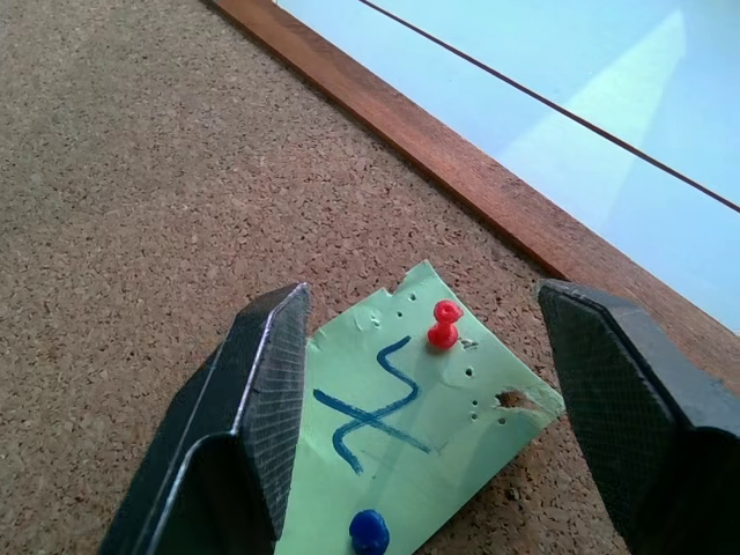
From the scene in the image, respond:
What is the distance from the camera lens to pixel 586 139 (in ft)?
0.533

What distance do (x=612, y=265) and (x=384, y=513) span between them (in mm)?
86

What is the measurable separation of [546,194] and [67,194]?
0.505ft

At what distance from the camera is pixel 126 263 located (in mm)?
128

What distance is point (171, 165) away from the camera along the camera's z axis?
0.146m

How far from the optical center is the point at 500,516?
3.71 inches

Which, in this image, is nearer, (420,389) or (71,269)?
(420,389)

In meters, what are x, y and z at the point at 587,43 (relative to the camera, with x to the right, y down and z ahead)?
(0.095, -0.100, 0.191)

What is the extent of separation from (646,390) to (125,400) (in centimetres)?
10.8

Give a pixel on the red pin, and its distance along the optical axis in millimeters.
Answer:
(442, 324), 112 millimeters

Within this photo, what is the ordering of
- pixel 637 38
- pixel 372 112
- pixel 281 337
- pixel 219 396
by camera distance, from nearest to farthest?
pixel 219 396 → pixel 281 337 → pixel 372 112 → pixel 637 38

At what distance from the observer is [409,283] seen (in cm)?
12.1

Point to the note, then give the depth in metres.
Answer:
(399,445), 0.101 metres

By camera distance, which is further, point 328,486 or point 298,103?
point 298,103

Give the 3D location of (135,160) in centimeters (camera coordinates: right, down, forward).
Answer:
(-7.5, -3.9, 14.8)

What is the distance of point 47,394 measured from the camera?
0.110 m

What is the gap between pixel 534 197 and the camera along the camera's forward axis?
0.436 feet

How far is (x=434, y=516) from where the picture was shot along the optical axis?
9.4 cm

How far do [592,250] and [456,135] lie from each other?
5.5 centimetres
